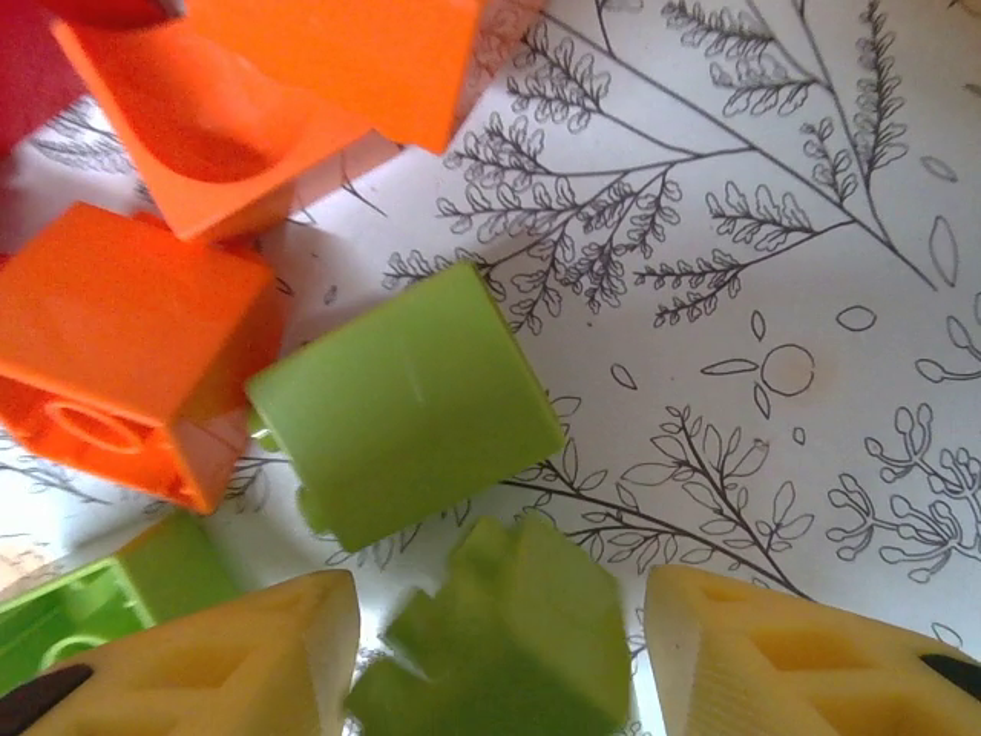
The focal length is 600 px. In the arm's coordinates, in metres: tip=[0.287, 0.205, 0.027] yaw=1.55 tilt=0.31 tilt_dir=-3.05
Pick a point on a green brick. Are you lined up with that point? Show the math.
Green brick: pixel (498, 667)
Where the gripper would land: (502, 595)
Offset right in the picture ≈ -0.001 m
Offset up in the picture ≈ -0.001 m
Picture right, in the arm's axes = (cos(yaw), sin(yaw)) = (cos(1.55), sin(1.55)) = (0.021, 1.000)
Picture up, in the arm's axes = (-sin(yaw), cos(yaw)) = (-1.000, 0.021)
Move = offset right × picture right + offset up × picture up = -0.001 × (0.021, 1.000) + (-0.001) × (-1.000, 0.021) = (0.001, -0.001) m
New position = tip + move = (0.287, 0.205) + (0.001, -0.001) = (0.288, 0.204) m
Distance to move = √(0.001² + (-0.001)²) = 0.001 m
Lined up (within 0.02 m)? 0.001 < 0.02, so yes
